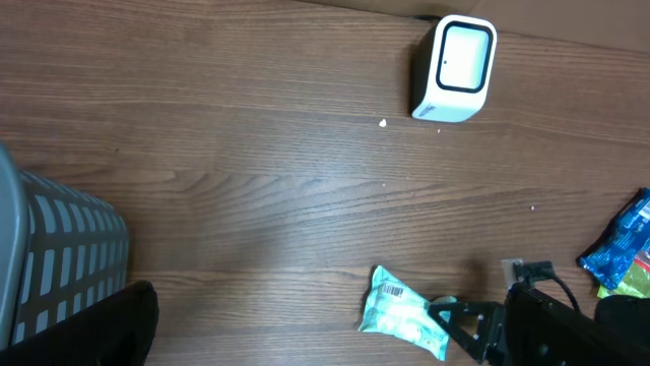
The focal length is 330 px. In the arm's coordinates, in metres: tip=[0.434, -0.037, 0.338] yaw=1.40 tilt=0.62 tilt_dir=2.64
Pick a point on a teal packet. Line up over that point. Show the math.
Teal packet: at (396, 311)
Spot straight below the gripper: (265, 241)
Error right in the image ≈ 0.166 m
Error up in the image ≈ -0.088 m
Image right, in the arm's axes = (cos(yaw), sin(yaw)) = (cos(1.40), sin(1.40)) = (0.170, 0.985)
Image up, in the arm's axes = (-sin(yaw), cos(yaw)) = (-0.985, 0.170)
Move = error right · image right + error up · image up = 0.166 · (0.170, 0.985) + (-0.088) · (-0.985, 0.170) = (0.115, 0.149) m
New position = tip + move = (0.434, -0.037) + (0.115, 0.149) = (0.549, 0.112) m
Distance to move = √(0.115² + 0.149²) = 0.188 m
Lined up to begin with (within 0.02 m)? 0.188 ≥ 0.02, so no
